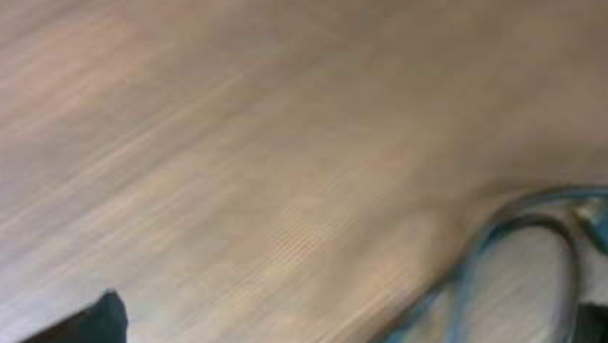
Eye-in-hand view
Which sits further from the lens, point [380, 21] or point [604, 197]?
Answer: Point [380, 21]
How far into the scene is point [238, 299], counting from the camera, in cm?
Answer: About 22.2 cm
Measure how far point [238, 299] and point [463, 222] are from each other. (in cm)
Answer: About 11.0 cm
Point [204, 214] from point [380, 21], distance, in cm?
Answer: About 13.8 cm
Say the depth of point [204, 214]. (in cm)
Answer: About 23.7 cm
